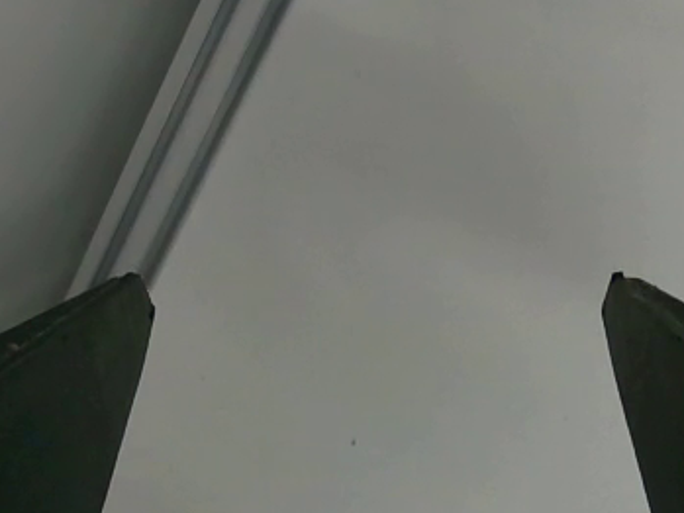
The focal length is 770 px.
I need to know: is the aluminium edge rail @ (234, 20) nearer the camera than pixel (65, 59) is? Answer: Yes
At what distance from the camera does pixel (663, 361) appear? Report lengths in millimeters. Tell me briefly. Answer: From where the picture was taken, pixel (663, 361) is about 113 mm away.
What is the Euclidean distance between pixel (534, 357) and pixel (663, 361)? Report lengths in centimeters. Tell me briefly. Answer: Pixel (534, 357) and pixel (663, 361) are 15.9 cm apart.
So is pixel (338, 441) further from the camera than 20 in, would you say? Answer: No
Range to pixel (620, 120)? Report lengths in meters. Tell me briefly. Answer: From the lens, pixel (620, 120) is about 0.239 m away.
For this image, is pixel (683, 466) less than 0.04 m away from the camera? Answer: No
